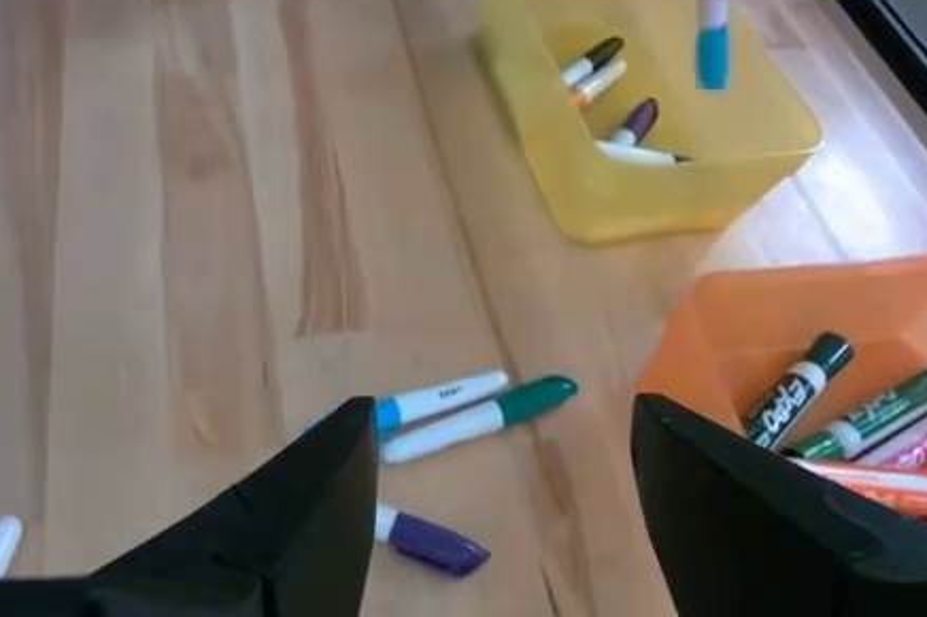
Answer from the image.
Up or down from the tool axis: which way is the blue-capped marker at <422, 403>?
Down.
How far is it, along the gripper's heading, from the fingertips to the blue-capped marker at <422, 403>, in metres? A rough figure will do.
About 0.16 m.
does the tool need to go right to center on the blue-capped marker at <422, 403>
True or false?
False.
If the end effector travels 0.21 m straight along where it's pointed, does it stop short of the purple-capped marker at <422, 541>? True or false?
False.
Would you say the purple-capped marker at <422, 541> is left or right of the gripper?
Left.
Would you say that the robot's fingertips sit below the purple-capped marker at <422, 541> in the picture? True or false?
False.
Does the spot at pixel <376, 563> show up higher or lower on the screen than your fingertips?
Lower.
